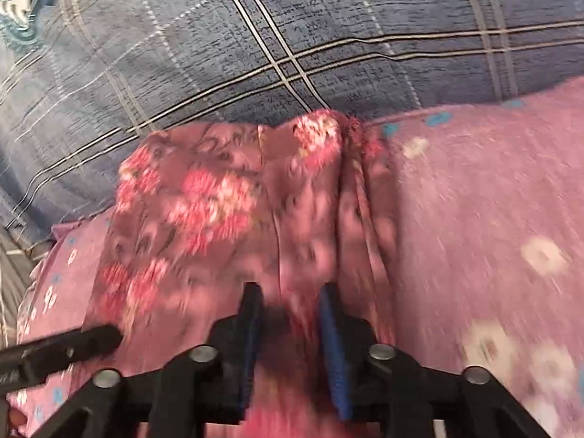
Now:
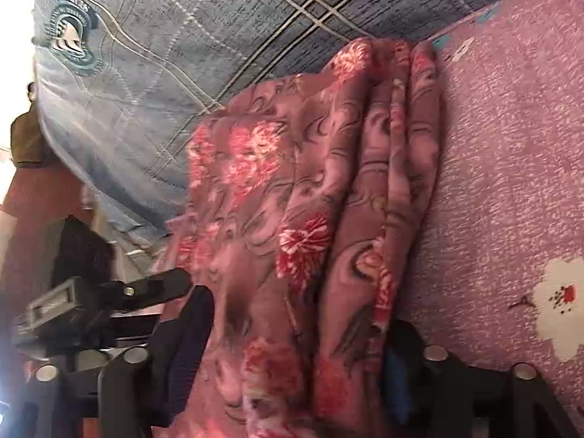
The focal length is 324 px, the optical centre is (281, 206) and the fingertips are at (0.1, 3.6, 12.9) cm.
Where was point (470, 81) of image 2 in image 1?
[420, 179]
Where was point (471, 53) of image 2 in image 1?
[424, 155]
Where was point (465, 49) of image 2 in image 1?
[418, 149]
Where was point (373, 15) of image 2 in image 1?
[337, 89]
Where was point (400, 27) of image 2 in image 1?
[354, 105]
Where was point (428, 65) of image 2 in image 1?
[383, 153]
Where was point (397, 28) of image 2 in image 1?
[351, 105]
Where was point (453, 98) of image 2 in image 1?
[404, 190]
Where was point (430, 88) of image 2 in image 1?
[388, 178]
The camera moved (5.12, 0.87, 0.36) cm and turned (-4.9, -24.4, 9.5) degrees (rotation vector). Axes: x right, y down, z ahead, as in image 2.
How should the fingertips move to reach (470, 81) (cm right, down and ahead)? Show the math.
Match in image 1: (420, 179)
Lens distortion: too large to triangulate
Depth by eye ≈ 11.4 cm
Right of the camera ≈ 8.1 cm
Down from the camera ≈ -5.4 cm
From the fingertips = (right, down, depth) - fingertips = (8.1, -5.4, 11.4) - (0.1, 3.6, 12.9) = (8.0, -9.0, -1.5) cm
Would the fingertips close on that exact spot? no
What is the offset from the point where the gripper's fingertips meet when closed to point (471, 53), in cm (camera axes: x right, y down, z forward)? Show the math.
Match in image 1: (424, 155)
Lens distortion: too large to triangulate
Depth by eye ≈ 11.8 cm
Right of the camera ≈ 8.8 cm
Down from the camera ≈ -7.1 cm
From the fingertips = (right, down, depth) - fingertips = (8.8, -7.1, 11.8) - (0.1, 3.6, 12.9) = (8.7, -10.7, -1.1) cm
Would the fingertips close on that exact spot? no
